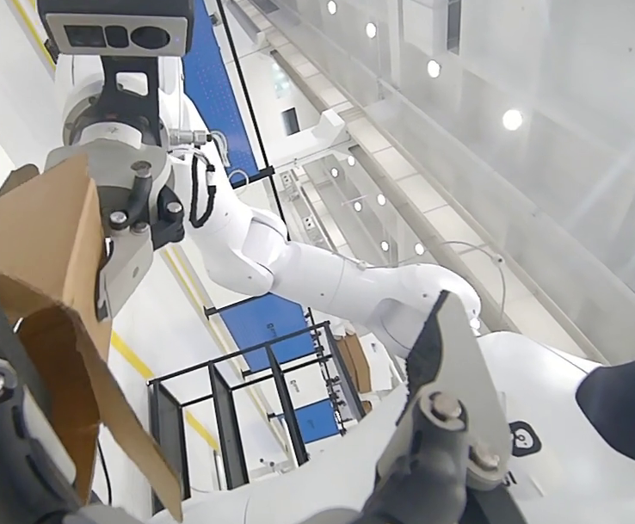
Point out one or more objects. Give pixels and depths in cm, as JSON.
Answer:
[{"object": "carton", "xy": [59, 250], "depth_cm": 12.9}]

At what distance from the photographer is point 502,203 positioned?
4805mm

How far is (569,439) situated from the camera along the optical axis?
41.4cm

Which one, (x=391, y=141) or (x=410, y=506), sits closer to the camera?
(x=410, y=506)

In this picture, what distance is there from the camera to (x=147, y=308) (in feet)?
8.48

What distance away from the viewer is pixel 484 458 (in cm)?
8.3

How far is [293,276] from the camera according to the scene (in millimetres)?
618

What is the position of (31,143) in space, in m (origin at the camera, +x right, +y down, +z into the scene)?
(-1.369, -0.588, 1.759)

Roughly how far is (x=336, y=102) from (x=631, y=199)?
3.86 m

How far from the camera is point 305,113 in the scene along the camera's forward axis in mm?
6261

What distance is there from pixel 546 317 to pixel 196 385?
12.302 feet

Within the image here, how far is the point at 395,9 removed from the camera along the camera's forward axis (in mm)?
4841

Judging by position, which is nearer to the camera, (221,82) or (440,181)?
(221,82)

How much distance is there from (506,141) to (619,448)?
4.58 meters

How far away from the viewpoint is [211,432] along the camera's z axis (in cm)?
294.9

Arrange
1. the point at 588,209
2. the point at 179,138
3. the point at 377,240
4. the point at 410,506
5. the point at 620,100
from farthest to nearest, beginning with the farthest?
the point at 377,240
the point at 588,209
the point at 620,100
the point at 179,138
the point at 410,506

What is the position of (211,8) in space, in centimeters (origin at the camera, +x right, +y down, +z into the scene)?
(-64.8, -159.7, 250.8)

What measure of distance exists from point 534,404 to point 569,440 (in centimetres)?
4.0
